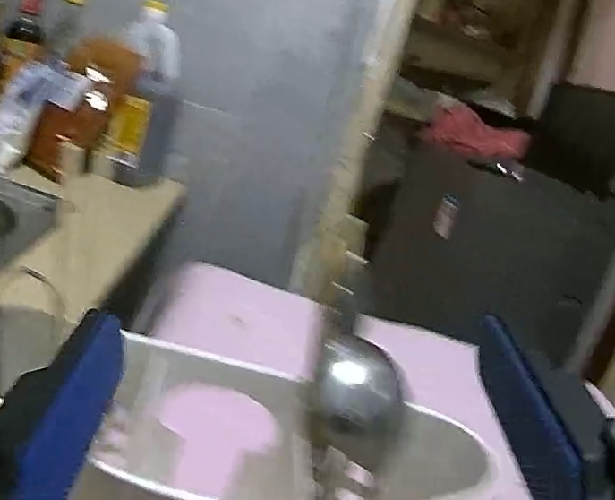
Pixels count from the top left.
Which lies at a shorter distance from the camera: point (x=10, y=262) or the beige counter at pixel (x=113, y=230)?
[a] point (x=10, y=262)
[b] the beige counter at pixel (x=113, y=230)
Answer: a
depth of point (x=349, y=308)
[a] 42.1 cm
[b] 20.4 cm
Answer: b
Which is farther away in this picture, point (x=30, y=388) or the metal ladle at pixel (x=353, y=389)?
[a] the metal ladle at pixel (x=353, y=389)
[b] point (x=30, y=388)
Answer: a
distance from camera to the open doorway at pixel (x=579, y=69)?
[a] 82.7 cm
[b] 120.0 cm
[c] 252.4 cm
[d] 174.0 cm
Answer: d
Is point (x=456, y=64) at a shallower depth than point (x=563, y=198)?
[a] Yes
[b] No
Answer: b
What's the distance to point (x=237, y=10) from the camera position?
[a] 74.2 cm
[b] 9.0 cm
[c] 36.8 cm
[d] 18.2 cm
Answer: a
